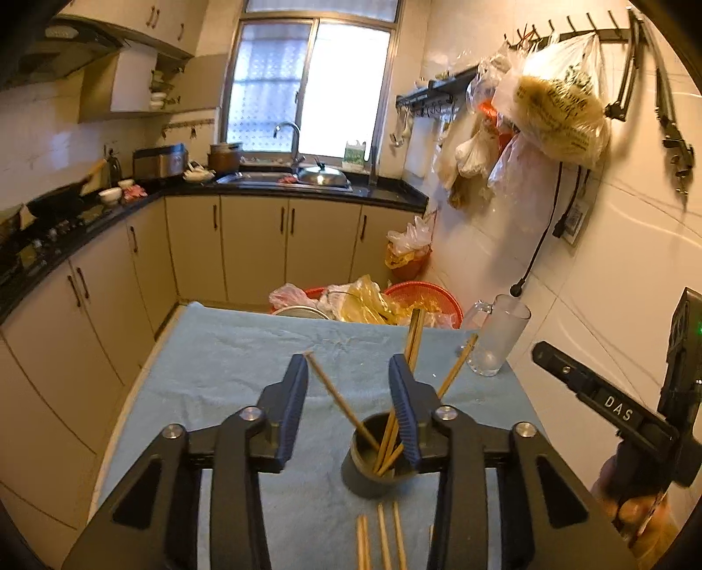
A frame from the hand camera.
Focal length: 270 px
[INFO] the spot at (252,274) depth beyond the spot at (270,401) (cm): 140
[INFO] the spot at (377,152) depth beyond the spot at (263,237) (cm): 29
[INFO] depth reading for the spot at (446,126) (cm): 100
[INFO] lens-to-spot at (153,130) distance (cm): 133
[INFO] the spot at (275,114) depth (cm): 159
[INFO] point-to-point distance the spot at (153,130)–the spot at (377,152) (cm): 170
